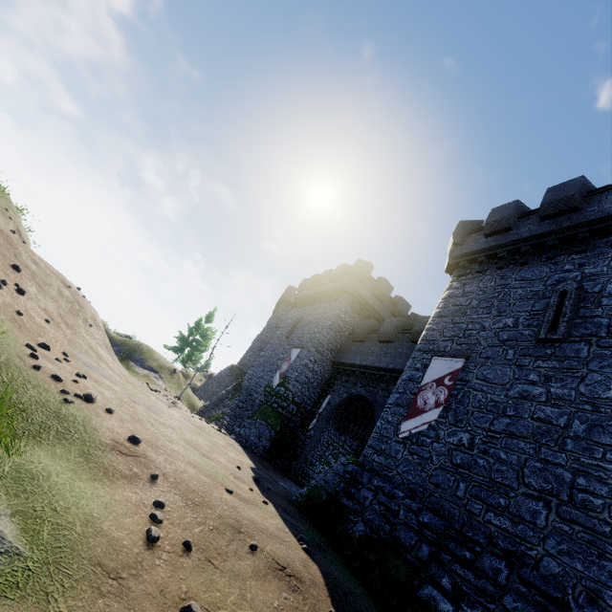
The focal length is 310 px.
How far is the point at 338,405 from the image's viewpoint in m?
20.8

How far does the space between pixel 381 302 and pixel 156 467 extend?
75.4 feet

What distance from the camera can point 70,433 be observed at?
5.51 metres

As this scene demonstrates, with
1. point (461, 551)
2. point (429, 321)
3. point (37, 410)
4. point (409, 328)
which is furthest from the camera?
point (409, 328)

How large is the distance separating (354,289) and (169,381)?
1862 cm

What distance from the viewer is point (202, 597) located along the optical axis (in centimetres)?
396

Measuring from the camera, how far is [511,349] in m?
11.1

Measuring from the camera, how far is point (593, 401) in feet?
27.1

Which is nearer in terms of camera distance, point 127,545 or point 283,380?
point 127,545

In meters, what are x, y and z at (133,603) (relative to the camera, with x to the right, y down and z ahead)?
(-1.83, 3.16, 3.25)

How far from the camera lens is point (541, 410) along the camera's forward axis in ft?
29.6

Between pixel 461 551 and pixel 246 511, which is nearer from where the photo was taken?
pixel 246 511

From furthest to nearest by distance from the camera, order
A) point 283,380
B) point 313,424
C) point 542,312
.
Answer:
point 283,380 > point 313,424 > point 542,312

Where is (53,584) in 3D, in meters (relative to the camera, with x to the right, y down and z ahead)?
(-2.39, 2.64, 2.90)

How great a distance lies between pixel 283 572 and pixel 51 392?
228 inches

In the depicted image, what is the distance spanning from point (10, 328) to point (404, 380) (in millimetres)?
13931

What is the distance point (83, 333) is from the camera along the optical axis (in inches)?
522

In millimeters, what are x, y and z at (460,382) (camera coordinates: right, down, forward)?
(5914, 2948, 11719)

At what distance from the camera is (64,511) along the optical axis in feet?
12.2

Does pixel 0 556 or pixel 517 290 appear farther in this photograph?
pixel 517 290

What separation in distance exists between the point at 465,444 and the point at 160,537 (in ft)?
30.6

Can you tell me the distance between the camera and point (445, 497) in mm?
9367

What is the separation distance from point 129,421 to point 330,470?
8284 millimetres
